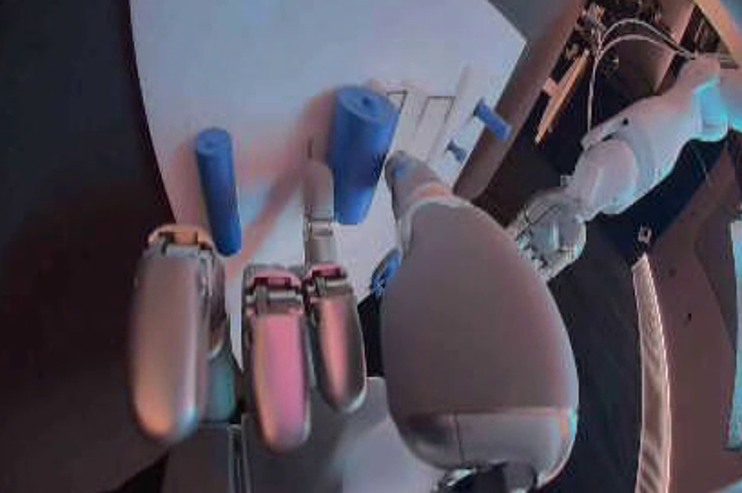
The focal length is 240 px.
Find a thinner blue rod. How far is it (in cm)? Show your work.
Location: (216, 189)
Edge pixels: (212, 127), (224, 255)
Span in the image = sqrt((224 - 212)^2 + (255 - 127)^2) = 129 px
Physical span ≈ 4.9 cm
Depth = focal length * physical span / span in the image = 240 * 4.9 / 129 = 9.1 cm
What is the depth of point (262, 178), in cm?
11.8
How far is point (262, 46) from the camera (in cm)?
7.9
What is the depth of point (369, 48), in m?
0.114
